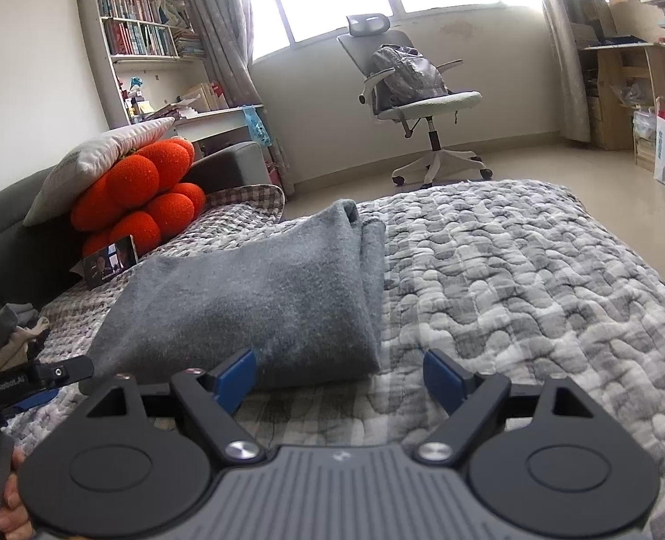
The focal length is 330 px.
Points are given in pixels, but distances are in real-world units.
How far off is the spot at pixel (x=258, y=304) from the spot at pixel (x=466, y=381)?
Answer:
13.4 cm
Can you tell how far the spot at pixel (x=179, y=89) is from the camera?
Answer:
185.4 cm
Ranking the spot at pixel (x=464, y=412) and the spot at pixel (x=396, y=435) by distance from the camera, which comes out farther?
Answer:
the spot at pixel (x=396, y=435)
The spot at pixel (x=339, y=90) farther than the spot at pixel (x=258, y=304) by?
Answer:
183.1 cm
Camera distance of the spot at pixel (x=466, y=381)?
Answer:
9.2 cm
Taking depth into account, what's the distance between the spot at pixel (x=339, y=90) and the spot at pixel (x=396, y=435)?
Answer:
230.8 cm
What's the depth to the spot at pixel (x=573, y=377)?
Answer:
11.1 cm
